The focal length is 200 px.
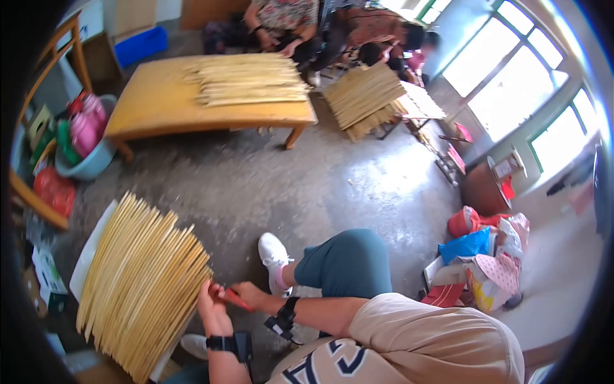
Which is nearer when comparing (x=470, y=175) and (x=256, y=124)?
(x=256, y=124)

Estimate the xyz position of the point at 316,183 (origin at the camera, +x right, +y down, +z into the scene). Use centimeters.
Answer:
(4.1, -3.1, 97.3)

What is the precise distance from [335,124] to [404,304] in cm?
114.3

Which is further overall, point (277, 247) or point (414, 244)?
point (414, 244)

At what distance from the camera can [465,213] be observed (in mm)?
1099

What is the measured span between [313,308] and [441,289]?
0.825 metres

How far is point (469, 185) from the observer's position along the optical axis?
5.053ft

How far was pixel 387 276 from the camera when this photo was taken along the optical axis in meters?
0.385

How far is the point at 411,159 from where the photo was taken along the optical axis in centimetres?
142.8

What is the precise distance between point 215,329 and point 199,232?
46.8 centimetres

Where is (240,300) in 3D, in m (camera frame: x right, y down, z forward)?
(-0.156, 0.256, 0.382)

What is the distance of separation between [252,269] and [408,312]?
2.027 ft

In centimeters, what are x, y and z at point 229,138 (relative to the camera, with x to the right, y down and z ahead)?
(-39.9, -26.2, 91.8)

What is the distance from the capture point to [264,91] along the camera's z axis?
75.2 centimetres

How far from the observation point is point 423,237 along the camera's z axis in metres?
1.099

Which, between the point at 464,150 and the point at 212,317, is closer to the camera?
the point at 212,317

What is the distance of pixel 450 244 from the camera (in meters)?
0.991

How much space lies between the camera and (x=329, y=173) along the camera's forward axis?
102.4 centimetres

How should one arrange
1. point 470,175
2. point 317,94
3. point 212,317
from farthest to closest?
point 470,175 → point 317,94 → point 212,317

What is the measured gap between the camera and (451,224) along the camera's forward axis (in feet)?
4.179

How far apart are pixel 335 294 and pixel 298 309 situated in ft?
0.277

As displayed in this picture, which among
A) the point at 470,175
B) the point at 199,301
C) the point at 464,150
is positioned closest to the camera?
the point at 199,301

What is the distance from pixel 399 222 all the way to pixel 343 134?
648 millimetres
